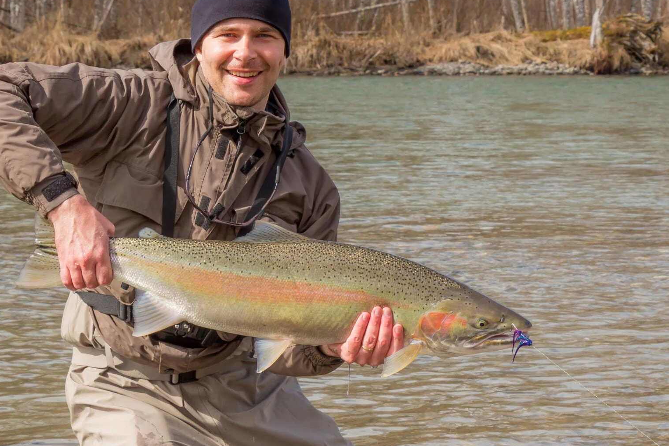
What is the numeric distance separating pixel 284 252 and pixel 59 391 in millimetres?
2440

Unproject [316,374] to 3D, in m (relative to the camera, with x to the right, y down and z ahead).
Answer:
(-0.06, 0.49, 4.03)

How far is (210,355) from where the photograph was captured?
387 centimetres

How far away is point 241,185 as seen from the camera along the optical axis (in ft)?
13.0

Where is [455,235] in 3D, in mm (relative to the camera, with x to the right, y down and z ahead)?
(953, 99, 9880)

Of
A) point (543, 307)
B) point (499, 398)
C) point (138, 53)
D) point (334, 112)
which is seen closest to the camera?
point (499, 398)

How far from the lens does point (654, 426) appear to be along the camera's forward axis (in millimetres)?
5249

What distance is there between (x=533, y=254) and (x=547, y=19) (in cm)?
3751

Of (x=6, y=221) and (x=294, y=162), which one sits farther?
(x=6, y=221)

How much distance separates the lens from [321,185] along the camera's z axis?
13.9ft

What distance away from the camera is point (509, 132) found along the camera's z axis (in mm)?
19472

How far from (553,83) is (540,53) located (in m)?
5.02

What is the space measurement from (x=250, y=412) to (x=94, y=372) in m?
0.52

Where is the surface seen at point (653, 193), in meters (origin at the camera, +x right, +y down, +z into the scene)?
(3.16, -0.29, 12.50)

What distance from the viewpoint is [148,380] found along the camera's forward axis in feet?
12.9

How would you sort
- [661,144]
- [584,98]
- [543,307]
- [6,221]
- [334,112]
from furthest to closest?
1. [584,98]
2. [334,112]
3. [661,144]
4. [6,221]
5. [543,307]

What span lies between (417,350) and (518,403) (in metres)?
2.09

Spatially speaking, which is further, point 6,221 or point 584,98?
point 584,98

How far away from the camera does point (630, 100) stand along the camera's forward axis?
86.9 ft

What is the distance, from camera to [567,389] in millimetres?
5810

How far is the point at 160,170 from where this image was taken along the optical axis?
394cm

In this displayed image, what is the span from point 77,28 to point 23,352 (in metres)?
30.0

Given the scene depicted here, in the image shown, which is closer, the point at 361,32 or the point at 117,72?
the point at 117,72
